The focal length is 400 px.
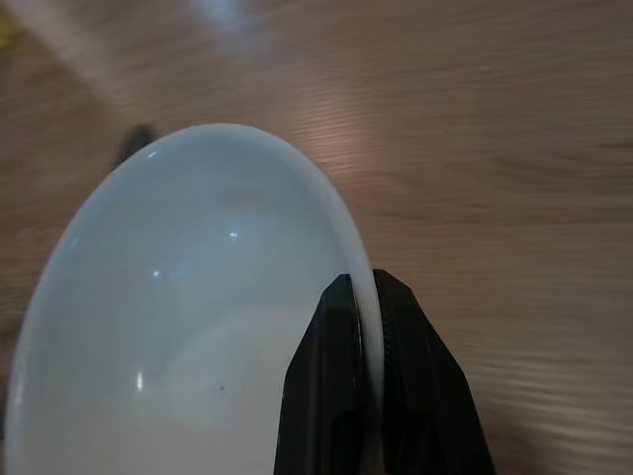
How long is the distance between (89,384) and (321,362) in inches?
4.73

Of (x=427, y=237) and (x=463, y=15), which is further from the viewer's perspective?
(x=463, y=15)

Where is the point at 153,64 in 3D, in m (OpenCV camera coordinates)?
(-0.123, -0.130, 0.308)

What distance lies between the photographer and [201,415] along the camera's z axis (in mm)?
137

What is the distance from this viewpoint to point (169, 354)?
0.484ft

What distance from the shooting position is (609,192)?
141 mm

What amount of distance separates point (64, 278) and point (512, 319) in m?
0.15

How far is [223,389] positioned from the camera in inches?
5.38

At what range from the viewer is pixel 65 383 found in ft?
0.48

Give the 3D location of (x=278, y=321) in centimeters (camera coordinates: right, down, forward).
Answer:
(-1.3, 2.8, 13.4)

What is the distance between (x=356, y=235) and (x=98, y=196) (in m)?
0.12

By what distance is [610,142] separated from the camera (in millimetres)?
149

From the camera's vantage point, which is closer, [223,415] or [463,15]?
[223,415]

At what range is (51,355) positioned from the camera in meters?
0.14

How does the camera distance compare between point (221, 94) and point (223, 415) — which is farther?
point (221, 94)

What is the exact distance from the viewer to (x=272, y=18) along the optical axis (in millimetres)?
275

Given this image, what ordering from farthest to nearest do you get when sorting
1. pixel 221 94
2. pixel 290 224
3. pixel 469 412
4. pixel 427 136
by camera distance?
pixel 221 94
pixel 427 136
pixel 290 224
pixel 469 412

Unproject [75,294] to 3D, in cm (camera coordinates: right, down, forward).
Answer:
(-8.6, 2.1, 14.6)

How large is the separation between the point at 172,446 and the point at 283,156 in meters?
0.11

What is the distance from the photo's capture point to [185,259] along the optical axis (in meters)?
0.15

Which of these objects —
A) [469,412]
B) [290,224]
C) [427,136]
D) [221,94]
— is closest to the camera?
[469,412]

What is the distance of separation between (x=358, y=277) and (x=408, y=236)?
3.14 inches

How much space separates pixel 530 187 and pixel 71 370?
0.18 m
